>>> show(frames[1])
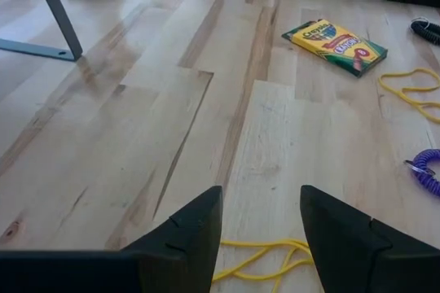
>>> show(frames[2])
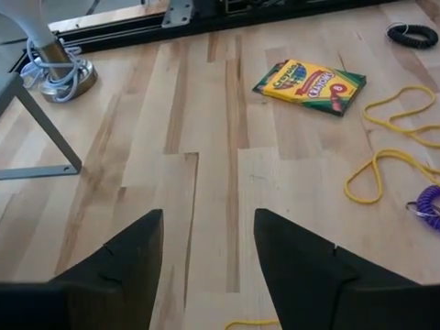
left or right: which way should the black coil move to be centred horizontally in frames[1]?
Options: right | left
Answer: left
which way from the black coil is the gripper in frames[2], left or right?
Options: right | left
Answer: left
